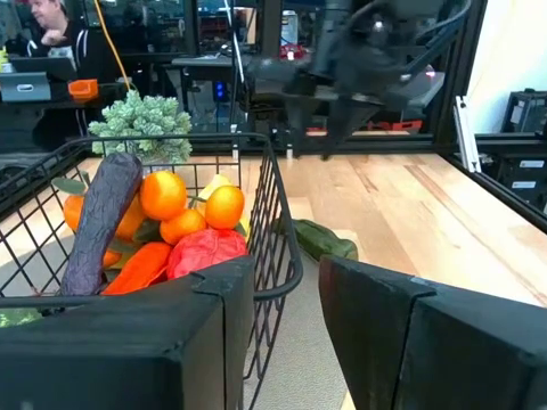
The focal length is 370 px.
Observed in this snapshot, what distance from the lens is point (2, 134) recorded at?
3233 millimetres

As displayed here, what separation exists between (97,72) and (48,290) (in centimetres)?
218.0

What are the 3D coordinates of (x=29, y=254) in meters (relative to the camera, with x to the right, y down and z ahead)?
(-0.289, 0.059, 0.418)

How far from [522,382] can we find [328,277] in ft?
0.19

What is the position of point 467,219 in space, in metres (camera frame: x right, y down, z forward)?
(0.263, 0.019, 0.511)

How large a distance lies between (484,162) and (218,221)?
0.60 meters

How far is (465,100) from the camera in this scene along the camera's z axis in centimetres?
68.7

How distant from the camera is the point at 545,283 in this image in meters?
0.38

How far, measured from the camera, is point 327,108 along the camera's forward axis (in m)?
0.41

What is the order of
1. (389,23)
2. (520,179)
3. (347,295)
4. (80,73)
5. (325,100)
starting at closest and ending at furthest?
(347,295)
(389,23)
(325,100)
(520,179)
(80,73)

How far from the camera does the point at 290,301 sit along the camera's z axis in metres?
0.35

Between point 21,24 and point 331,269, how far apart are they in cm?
360.8

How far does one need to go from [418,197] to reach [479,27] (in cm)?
32.8

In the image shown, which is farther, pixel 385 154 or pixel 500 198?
pixel 385 154

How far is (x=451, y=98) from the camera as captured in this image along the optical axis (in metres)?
0.69

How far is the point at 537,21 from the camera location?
98.56 inches

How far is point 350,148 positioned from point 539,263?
14.85 inches

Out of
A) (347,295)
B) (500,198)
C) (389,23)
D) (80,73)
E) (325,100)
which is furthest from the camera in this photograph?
(80,73)

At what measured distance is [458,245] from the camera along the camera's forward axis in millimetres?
451

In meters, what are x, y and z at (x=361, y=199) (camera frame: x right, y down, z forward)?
(0.131, -0.007, 0.558)

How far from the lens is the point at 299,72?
1.286 ft

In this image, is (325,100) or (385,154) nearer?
(325,100)
